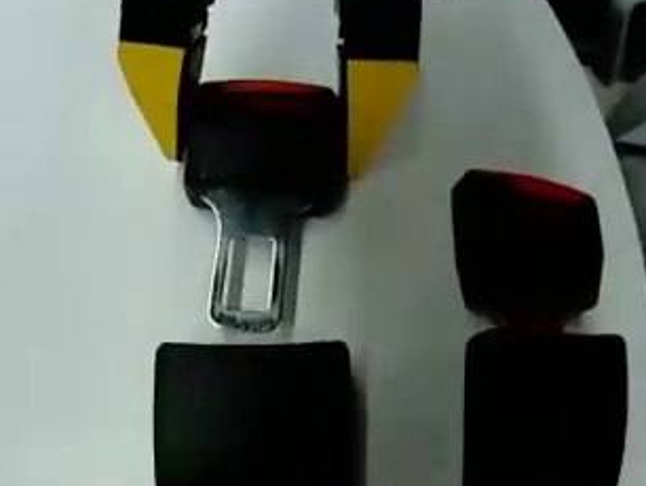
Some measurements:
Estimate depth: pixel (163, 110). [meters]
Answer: 0.136 m
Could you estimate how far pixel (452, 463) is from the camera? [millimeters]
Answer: 129 mm
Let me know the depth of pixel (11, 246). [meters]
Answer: 0.140 m
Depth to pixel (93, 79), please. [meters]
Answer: 0.175 m
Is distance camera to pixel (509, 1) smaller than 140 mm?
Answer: no
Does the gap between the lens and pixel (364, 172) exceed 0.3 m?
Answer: no
